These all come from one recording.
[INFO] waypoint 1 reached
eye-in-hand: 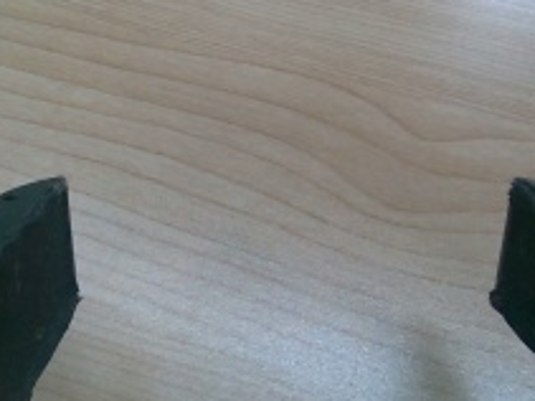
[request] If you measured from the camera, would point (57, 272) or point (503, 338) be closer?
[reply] point (57, 272)
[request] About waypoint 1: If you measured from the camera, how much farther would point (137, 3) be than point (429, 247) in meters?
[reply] 0.049
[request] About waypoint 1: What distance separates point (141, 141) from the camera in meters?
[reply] 0.154
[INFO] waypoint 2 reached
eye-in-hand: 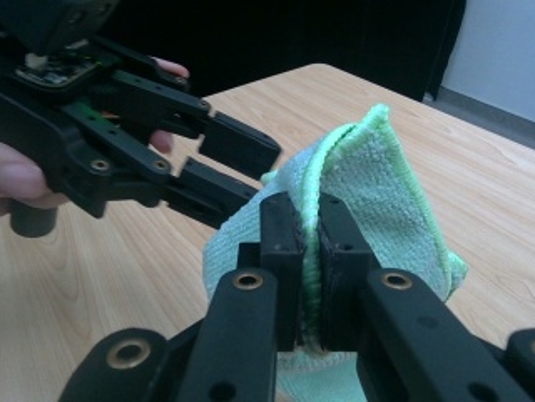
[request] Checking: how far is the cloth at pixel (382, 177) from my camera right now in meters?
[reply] 0.107
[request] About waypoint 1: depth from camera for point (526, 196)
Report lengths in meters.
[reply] 0.090
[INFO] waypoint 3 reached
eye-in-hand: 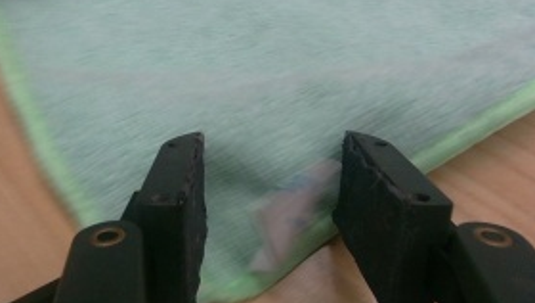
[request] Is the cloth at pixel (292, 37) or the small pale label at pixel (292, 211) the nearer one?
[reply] small pale label
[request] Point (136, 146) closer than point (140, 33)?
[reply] Yes
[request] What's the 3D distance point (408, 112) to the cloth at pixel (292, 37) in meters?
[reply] 0.054
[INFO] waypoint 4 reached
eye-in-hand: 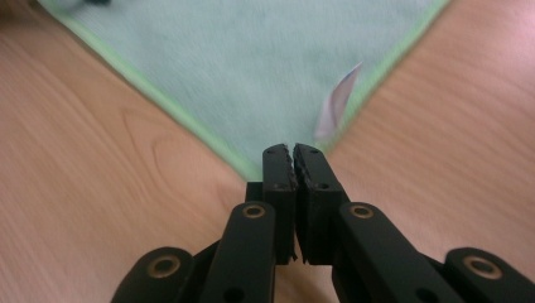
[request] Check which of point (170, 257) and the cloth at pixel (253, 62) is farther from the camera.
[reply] cloth at pixel (253, 62)
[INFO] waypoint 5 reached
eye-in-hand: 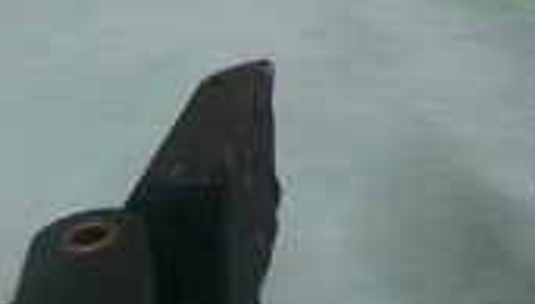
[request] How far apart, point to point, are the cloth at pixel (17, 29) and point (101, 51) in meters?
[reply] 0.023
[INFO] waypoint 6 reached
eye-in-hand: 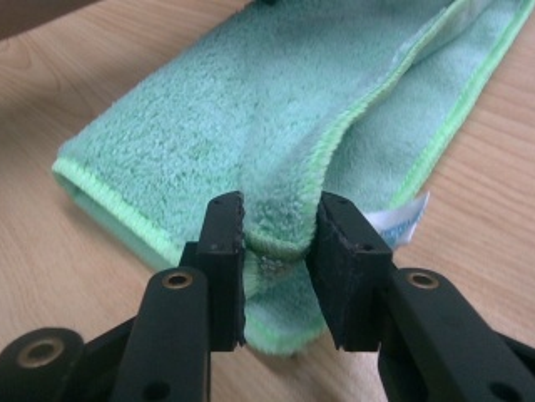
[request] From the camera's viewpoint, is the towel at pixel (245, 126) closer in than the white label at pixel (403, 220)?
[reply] No
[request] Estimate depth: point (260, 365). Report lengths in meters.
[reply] 0.107
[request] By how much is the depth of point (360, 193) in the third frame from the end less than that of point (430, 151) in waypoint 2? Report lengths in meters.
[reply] 0.319
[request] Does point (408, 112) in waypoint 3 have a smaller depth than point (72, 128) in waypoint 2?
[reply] Yes
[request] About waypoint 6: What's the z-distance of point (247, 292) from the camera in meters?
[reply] 0.095
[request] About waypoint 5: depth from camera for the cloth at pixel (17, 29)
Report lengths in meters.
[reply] 0.168
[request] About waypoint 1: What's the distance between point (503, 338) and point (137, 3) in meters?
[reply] 0.150
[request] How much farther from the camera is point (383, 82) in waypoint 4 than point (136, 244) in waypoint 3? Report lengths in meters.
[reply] 0.078
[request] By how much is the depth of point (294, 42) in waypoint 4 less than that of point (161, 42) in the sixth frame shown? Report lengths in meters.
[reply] 0.058
